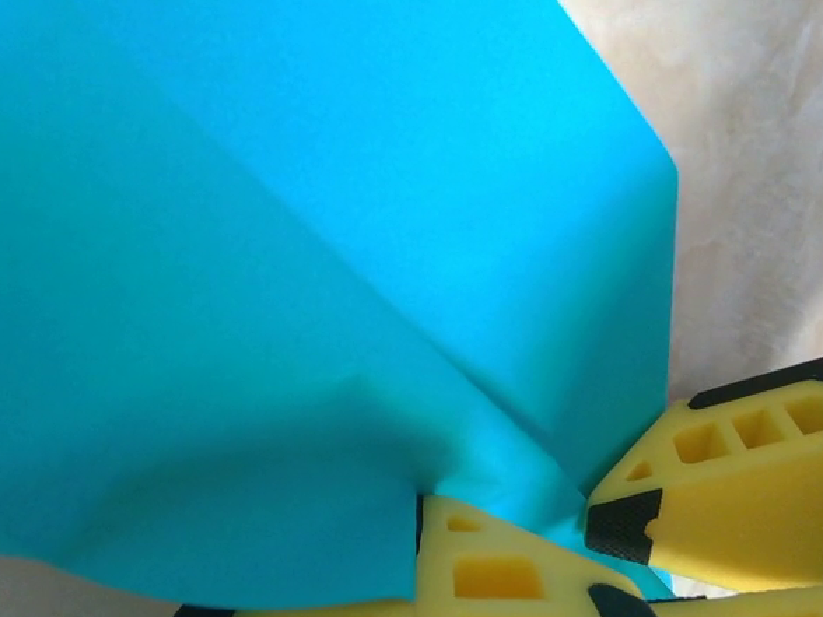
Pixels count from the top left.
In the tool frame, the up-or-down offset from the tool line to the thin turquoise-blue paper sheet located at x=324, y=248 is 4.9 cm up.
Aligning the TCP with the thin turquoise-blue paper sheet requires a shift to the left.
